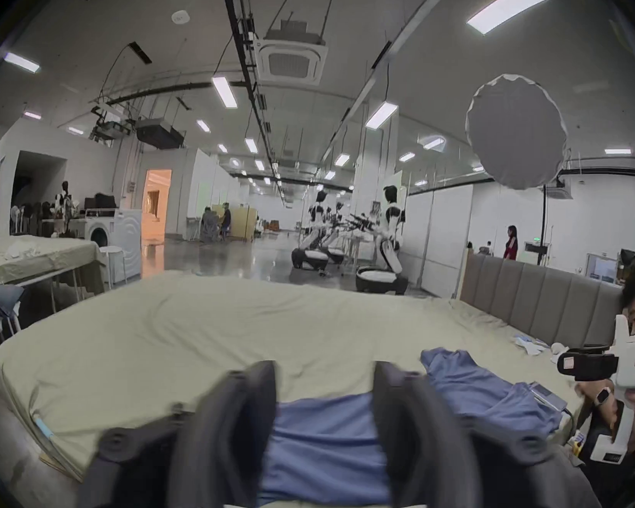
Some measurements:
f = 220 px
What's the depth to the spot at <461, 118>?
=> 5.12 m
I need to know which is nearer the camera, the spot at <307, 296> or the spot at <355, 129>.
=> the spot at <307, 296>
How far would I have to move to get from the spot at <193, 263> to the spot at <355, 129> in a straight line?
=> 6.58 m
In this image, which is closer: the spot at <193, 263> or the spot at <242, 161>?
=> the spot at <193, 263>
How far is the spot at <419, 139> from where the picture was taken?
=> 7.19 m
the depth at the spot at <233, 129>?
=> 7.50 m
